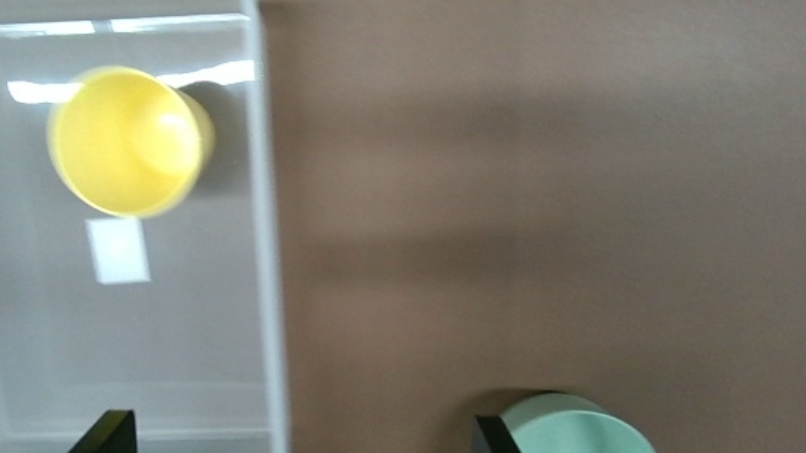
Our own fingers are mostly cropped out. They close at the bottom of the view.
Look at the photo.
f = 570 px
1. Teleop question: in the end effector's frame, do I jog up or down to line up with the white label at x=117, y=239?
up
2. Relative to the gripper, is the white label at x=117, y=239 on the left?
Yes
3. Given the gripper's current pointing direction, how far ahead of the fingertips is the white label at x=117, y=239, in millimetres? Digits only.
232
